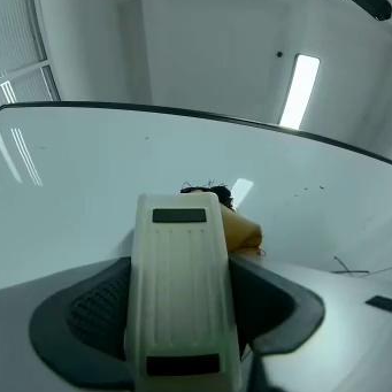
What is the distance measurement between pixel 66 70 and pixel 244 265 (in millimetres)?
1383

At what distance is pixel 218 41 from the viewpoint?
1207mm

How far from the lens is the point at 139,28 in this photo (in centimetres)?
112.3

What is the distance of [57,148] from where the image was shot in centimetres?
16.0

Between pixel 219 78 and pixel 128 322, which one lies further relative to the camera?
pixel 219 78

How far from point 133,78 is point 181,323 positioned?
6.491 ft

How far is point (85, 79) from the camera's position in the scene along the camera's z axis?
958 millimetres

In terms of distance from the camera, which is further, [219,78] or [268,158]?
[219,78]

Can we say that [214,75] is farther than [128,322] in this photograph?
Yes

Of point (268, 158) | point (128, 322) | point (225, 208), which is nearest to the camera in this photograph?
point (128, 322)

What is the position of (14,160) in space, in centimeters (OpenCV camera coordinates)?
(-21.8, -3.7, 14.0)

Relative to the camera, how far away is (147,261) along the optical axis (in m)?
0.084

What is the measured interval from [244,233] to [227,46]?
178.0 cm

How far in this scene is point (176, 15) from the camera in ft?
3.435

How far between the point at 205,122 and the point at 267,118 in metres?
1.743

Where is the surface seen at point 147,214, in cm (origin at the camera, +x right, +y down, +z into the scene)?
(-2.7, 1.1, 9.4)

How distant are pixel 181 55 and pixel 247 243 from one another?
5.929 ft

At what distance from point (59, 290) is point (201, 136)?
195 mm

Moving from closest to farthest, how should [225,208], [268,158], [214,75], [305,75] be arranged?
[225,208], [268,158], [305,75], [214,75]

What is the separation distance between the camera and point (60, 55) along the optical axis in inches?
26.20

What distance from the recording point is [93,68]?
3.250 feet

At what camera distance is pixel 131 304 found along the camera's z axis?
2.99 inches

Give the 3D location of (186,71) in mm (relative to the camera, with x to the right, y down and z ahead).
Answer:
(-62, -1188, 1411)
